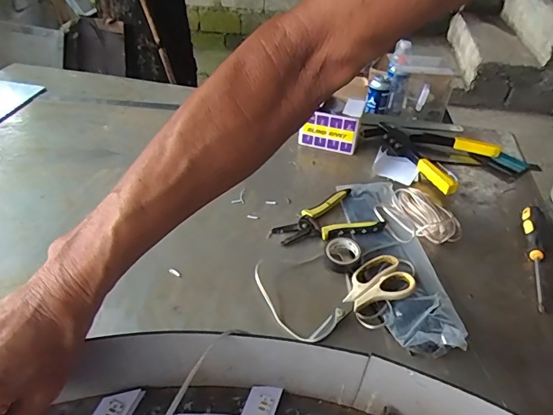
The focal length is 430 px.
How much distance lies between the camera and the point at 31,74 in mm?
1031

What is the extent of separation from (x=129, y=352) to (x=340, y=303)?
0.294m

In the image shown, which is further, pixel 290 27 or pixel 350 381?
pixel 350 381

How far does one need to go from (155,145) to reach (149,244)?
73 mm

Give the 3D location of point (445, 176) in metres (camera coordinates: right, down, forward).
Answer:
(0.296, -0.054, 0.748)

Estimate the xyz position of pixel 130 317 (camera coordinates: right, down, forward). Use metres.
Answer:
(-0.176, 0.132, 0.516)

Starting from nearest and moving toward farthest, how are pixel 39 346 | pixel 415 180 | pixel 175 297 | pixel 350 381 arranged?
1. pixel 39 346
2. pixel 350 381
3. pixel 175 297
4. pixel 415 180

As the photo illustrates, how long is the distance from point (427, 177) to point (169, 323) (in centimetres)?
51.8

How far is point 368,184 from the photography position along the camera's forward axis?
760 mm

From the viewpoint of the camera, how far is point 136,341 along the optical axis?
1.084ft

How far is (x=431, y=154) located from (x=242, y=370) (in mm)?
642

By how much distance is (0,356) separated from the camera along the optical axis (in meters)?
0.255

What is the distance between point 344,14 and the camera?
0.926 ft

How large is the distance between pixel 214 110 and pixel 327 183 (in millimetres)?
503

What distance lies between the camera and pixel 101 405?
13.95 inches

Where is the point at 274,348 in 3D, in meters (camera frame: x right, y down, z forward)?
(-0.002, 0.111, 0.335)

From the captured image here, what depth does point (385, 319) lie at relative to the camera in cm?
53.1

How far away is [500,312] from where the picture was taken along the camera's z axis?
562mm

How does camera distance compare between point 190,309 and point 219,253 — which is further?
point 219,253

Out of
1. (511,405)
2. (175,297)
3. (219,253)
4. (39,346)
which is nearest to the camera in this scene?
(39,346)

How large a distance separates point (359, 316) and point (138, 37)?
1514 millimetres

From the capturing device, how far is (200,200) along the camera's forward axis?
0.334 metres

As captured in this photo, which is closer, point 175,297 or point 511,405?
point 511,405
